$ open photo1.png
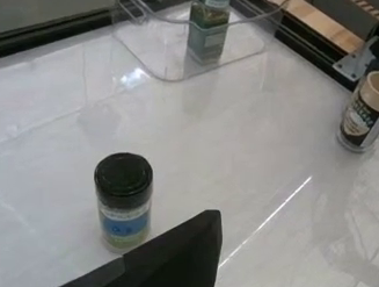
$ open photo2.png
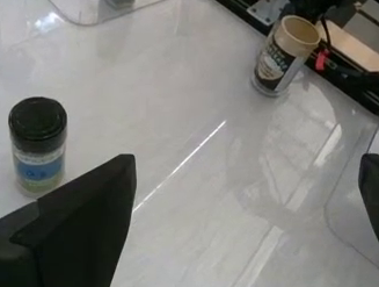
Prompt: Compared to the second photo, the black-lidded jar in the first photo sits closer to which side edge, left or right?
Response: Right

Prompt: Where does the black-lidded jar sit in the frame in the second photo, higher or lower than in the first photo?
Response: Higher

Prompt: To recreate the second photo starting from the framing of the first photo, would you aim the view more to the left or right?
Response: Right

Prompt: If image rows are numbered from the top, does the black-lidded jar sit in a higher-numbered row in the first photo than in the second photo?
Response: Yes

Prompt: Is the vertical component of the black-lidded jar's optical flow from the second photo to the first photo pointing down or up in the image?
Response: Down

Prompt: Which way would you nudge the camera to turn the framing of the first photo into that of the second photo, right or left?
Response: Right

